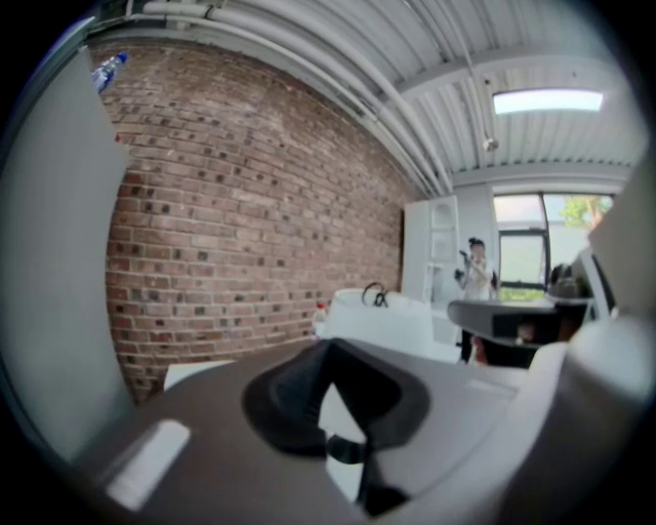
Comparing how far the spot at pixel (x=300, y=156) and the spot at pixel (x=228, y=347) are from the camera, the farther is the spot at pixel (x=300, y=156).
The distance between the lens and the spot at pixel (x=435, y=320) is 123 cm.
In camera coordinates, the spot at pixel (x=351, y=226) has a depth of 108 cm.
